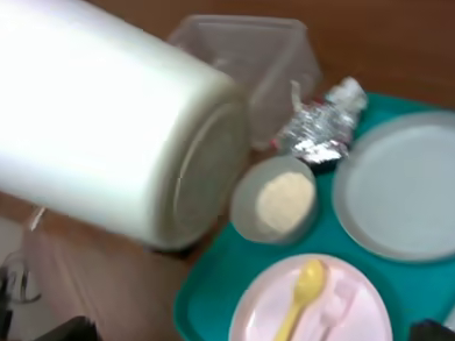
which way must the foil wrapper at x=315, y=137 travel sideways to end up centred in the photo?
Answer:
left
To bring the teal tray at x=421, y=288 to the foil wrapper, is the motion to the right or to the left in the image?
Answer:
left
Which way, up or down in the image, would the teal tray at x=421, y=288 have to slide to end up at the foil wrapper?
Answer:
up
